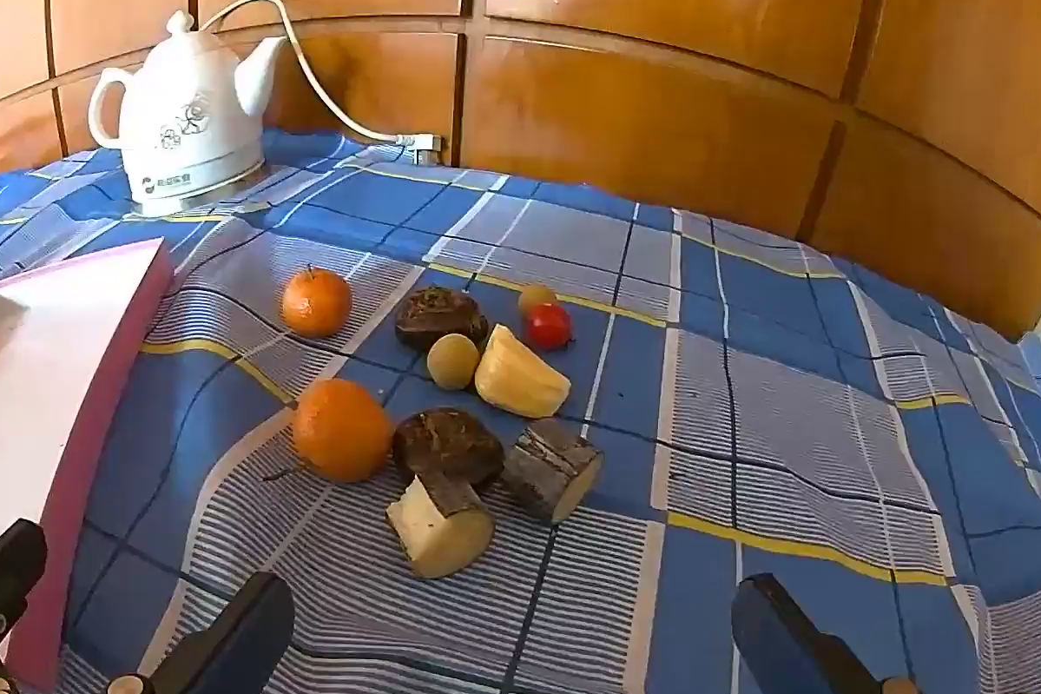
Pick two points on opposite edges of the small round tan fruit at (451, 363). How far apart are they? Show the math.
Physical size ≈ 2.9 cm
Opposite edges: (442, 388), (462, 334)
Size in the image = √((462 - 442)² + (388 - 334)²) = 58 px
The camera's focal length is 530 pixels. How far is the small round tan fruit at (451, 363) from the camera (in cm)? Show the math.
Distance from the camera = focal length · physical size / size in the image = 530 · 2.9 / 58 = 26.5 cm
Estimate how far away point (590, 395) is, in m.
0.28
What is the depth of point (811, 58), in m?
0.37
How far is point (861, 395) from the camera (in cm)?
31.1
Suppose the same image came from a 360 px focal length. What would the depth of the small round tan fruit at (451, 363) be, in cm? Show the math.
Distance from the camera = focal length · physical size / size in the image = 360 · 2.9 / 58 = 18.0 cm
